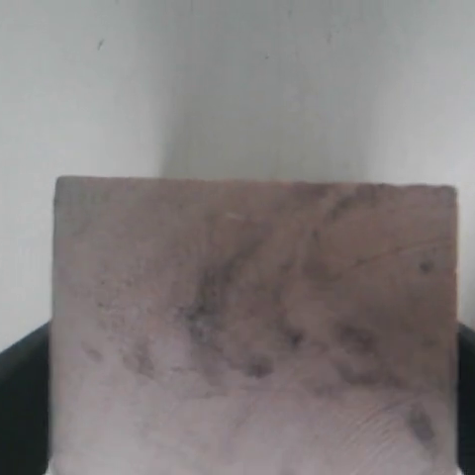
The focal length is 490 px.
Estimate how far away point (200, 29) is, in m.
0.178
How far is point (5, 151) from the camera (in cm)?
17.3
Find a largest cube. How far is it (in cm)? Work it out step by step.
Pixel: (256, 316)
Endpoints: (50, 325), (457, 325)
Span in the image = 457 - 50 = 407 px
Real span ≈ 7.7 cm
Distance = focal length · real span / span in the image = 490 · 7.7 / 407 = 9.3 cm
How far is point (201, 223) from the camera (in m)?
0.090
